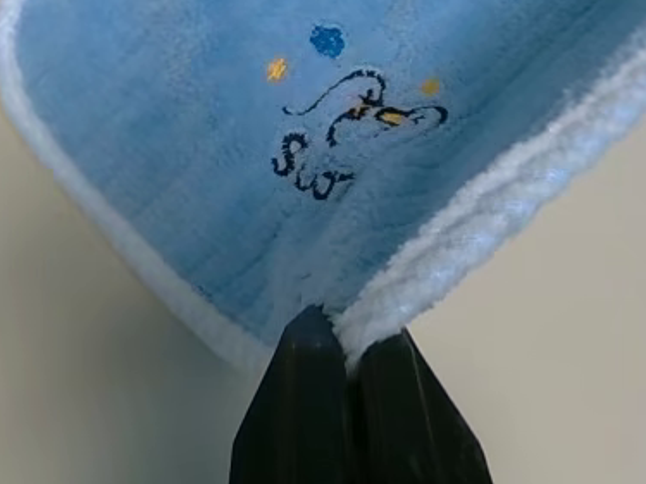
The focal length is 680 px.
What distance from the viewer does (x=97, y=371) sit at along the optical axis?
201mm

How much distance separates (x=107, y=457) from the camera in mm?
198

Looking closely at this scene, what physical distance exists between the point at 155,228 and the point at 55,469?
0.283 feet

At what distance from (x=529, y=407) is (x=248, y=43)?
0.446 feet

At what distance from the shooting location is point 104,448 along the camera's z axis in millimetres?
198

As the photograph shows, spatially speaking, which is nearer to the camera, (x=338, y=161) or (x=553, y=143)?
(x=553, y=143)

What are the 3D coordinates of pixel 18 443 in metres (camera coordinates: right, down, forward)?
(-0.091, 0.060, 0.196)

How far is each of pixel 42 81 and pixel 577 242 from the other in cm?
16.6

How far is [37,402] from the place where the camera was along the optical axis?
198 mm

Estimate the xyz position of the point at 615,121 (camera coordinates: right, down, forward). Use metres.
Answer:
(0.047, -0.019, 0.112)

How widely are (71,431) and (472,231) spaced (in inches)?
5.72

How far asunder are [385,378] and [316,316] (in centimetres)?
2.0

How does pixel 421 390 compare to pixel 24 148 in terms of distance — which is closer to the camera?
pixel 421 390

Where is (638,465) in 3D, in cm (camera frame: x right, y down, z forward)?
(9.6, 6.9, 21.3)

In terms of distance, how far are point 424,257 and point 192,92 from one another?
0.095 meters

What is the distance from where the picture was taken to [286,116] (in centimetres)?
17.2

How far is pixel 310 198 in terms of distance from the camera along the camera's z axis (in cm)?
16.0

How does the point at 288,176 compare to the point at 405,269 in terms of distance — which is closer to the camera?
the point at 405,269

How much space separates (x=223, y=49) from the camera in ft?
0.589

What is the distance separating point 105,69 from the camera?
0.584ft

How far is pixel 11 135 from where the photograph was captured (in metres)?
0.204
